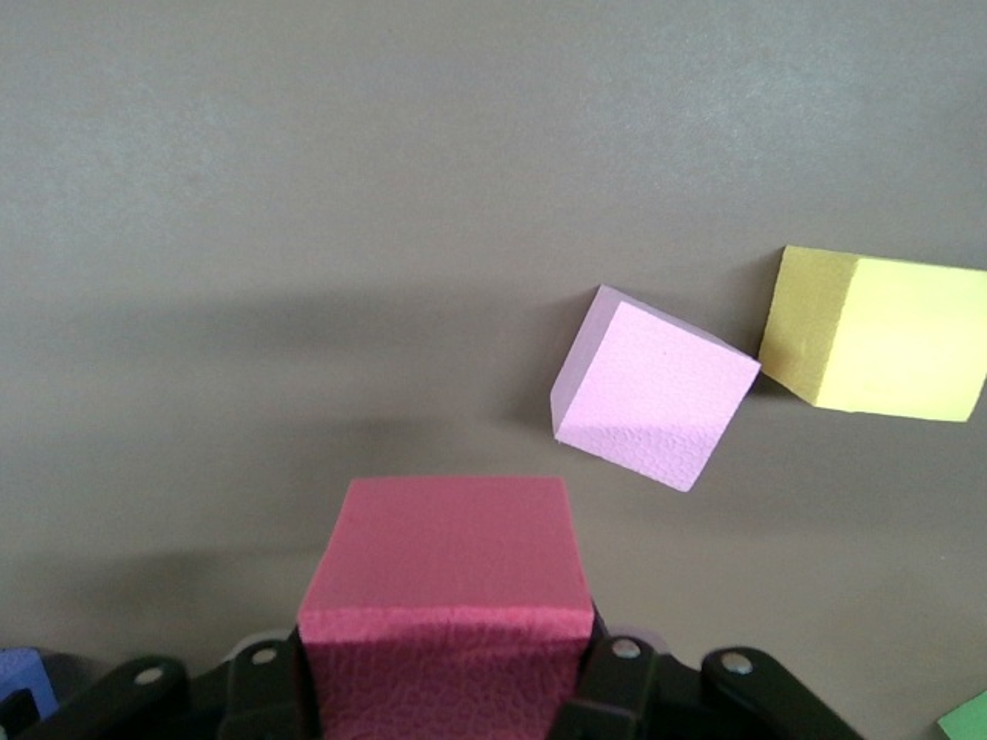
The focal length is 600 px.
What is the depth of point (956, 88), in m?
0.252
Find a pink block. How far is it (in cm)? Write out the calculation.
Position in the image: (448, 612)
Edge pixels: (301, 608), (591, 608)
Size in the image = 591 − 301 = 290 px
True size ≈ 5.7 cm
Depth = focal length × true size / size in the image = 600 × 5.7 / 290 = 11.8 cm
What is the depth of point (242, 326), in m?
0.295
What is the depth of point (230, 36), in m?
0.260
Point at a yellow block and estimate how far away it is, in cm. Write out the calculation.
Position in the image: (872, 335)
Edge pixels: (867, 410), (887, 259)
Size in the image = √((887 − 867)² + (410 − 259)²) = 152 px
True size ≈ 5.8 cm
Depth = focal length × true size / size in the image = 600 × 5.8 / 152 = 22.9 cm
